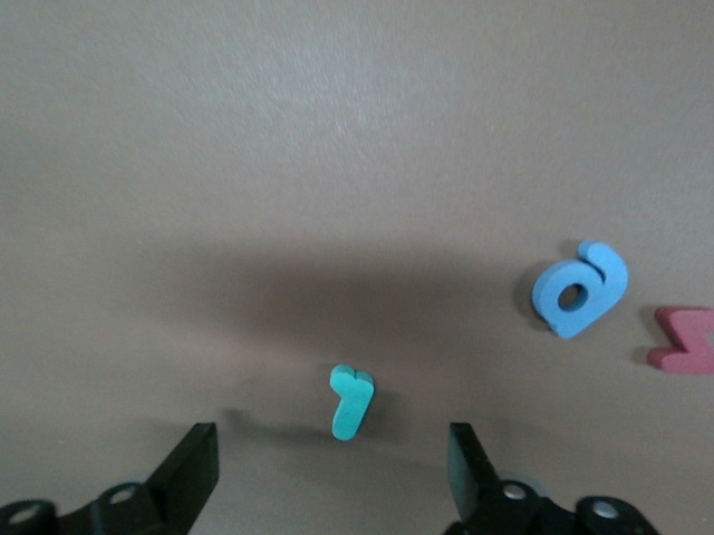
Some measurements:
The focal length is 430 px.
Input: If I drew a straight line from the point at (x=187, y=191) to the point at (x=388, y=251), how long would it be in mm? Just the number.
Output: 74
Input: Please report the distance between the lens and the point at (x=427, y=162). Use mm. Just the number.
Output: 150
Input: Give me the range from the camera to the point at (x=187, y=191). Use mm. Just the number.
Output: 151
